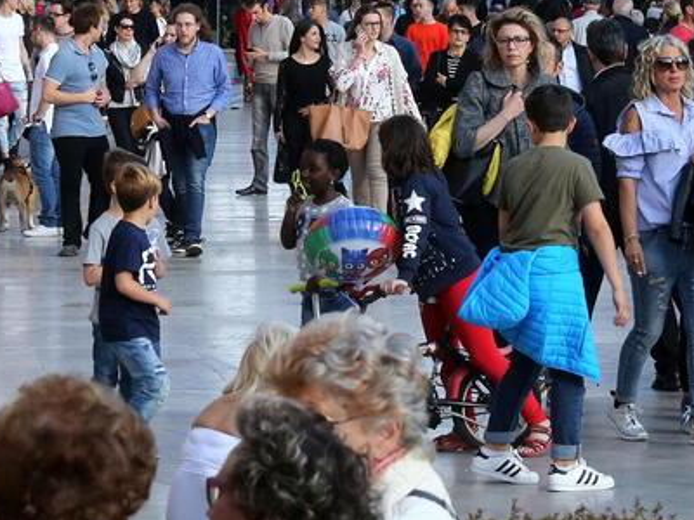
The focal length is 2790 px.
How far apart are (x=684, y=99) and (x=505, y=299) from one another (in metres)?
1.51

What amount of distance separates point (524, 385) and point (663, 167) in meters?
1.28

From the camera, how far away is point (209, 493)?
6684mm

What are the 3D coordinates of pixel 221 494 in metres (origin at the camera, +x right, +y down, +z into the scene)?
(-0.21, 0.39, 4.66)

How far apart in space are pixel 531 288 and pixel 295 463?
5434mm

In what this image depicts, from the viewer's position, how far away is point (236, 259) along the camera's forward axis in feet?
58.7

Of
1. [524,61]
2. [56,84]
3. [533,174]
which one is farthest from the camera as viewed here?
[56,84]

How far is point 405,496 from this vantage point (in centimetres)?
533

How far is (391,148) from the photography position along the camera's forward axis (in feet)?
35.9

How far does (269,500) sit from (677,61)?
6.48m

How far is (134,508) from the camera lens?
4385 mm

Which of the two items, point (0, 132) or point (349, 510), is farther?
point (0, 132)

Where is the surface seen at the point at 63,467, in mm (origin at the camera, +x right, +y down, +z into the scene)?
(-437, 319, 4297)

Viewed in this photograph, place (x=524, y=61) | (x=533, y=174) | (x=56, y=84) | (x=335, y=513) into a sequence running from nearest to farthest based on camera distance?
(x=335, y=513) < (x=533, y=174) < (x=524, y=61) < (x=56, y=84)

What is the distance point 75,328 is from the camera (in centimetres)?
1457

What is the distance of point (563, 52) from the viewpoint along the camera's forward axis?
17.3 meters

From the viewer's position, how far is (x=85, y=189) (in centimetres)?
2370

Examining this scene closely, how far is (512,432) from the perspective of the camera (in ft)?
33.2

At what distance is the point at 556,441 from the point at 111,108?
33.5 feet

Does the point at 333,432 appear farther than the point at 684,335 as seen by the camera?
No

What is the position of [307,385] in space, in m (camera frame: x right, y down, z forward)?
(-0.08, 0.26, 5.85)

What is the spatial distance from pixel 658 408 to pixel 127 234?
2940 millimetres

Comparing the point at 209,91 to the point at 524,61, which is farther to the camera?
the point at 209,91
